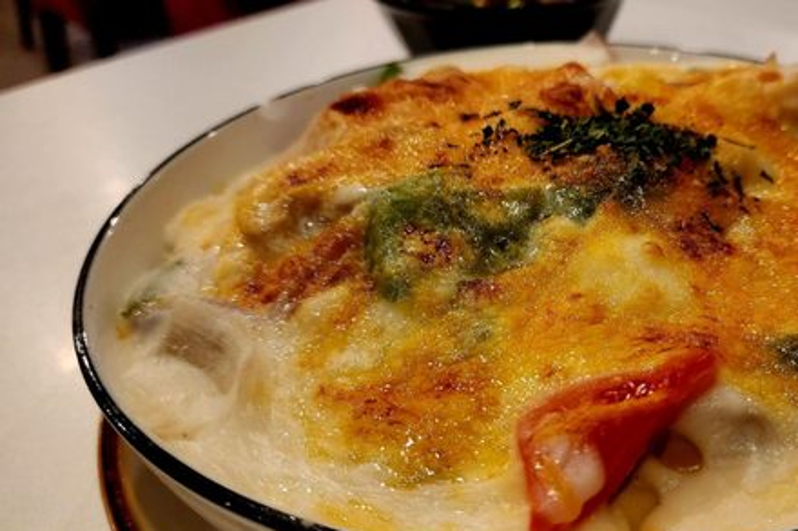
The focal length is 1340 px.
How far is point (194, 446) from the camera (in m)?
0.23
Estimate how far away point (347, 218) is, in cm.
26.8
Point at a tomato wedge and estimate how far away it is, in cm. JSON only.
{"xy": [601, 435], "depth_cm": 21.5}
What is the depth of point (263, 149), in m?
0.33
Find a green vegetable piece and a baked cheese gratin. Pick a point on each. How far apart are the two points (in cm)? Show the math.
Green vegetable piece: at (457, 227), depth ≈ 26.2 cm
Baked cheese gratin: at (583, 307), depth ≈ 24.0 cm
Gap in the image plane ≈ 2.9 cm
Depth gap = 26.2 - 24.0 = 2.2 cm
Total distance = √(gap in the image plane² + depth gap²) = √(2.9² + 2.2²) = 3.6 cm
